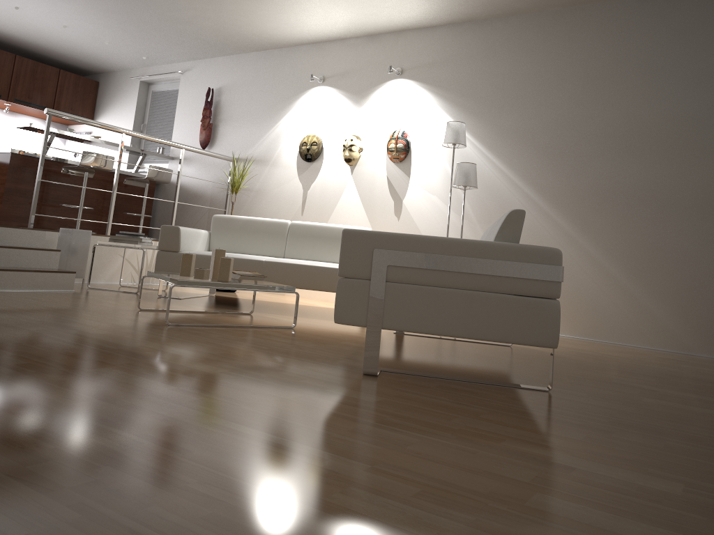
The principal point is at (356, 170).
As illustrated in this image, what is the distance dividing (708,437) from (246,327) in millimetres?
2396

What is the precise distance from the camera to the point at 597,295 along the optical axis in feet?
15.8

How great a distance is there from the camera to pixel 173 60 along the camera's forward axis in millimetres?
8060

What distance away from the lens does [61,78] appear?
853 cm

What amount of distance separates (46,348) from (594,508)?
79.6 inches

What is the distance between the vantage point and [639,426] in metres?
2.01

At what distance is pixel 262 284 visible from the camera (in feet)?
12.0

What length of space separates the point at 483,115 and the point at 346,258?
11.2 ft

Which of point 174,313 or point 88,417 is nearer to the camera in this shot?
point 88,417

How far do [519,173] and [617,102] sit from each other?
981 millimetres

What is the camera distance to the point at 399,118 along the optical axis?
240 inches

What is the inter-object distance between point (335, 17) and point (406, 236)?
13.1ft

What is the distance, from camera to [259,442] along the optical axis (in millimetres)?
1467

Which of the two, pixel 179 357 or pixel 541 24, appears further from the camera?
pixel 541 24

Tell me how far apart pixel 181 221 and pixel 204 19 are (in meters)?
2.54

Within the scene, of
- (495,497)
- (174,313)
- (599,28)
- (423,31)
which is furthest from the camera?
(423,31)

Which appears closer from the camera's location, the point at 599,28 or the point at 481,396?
the point at 481,396

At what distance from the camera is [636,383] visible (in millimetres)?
2888

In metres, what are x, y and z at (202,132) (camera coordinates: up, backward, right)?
(0.46, -7.52, -1.90)

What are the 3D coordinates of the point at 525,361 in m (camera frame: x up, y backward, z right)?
(-1.02, -3.25, 0.90)

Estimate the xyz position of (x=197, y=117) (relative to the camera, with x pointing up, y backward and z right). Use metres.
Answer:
(0.66, -7.72, -2.01)

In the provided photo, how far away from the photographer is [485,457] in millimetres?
1518

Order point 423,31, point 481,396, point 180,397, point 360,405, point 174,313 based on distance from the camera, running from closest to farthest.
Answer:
point 180,397 < point 360,405 < point 481,396 < point 174,313 < point 423,31
